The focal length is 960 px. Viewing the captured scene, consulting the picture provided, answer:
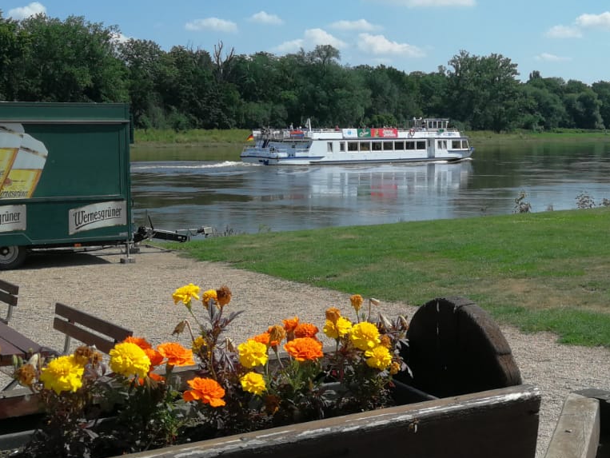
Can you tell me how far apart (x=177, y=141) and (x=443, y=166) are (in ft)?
99.4

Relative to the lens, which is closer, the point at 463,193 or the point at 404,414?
the point at 404,414

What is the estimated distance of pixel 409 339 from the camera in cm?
201

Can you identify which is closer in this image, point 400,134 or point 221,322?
point 221,322

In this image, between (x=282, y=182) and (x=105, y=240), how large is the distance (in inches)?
1120

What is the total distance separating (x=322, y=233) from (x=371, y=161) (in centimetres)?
4095

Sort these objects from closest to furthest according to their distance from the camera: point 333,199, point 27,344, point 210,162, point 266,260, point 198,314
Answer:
point 27,344 < point 198,314 < point 266,260 < point 333,199 < point 210,162

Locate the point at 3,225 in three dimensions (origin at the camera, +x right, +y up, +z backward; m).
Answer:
(-4.10, 0.06, -13.50)

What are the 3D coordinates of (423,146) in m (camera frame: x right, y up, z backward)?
(7.38, 5.13, -59.61)

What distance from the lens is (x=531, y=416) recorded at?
5.15 feet

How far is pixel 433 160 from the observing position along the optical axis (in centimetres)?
5854

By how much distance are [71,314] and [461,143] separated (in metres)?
57.9

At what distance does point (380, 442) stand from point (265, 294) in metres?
9.37

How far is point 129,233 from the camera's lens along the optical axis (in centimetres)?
1413

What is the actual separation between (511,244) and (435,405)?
13.1 meters

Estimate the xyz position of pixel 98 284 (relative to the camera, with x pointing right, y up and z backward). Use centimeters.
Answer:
(-251, -67, -1205)

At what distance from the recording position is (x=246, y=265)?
1318 cm

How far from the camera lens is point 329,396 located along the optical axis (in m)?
1.81

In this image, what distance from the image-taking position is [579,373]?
22.0ft

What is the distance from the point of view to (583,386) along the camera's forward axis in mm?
6305

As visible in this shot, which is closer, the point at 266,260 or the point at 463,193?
the point at 266,260

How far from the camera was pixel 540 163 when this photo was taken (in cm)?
5964

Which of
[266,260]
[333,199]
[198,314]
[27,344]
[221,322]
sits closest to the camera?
[221,322]
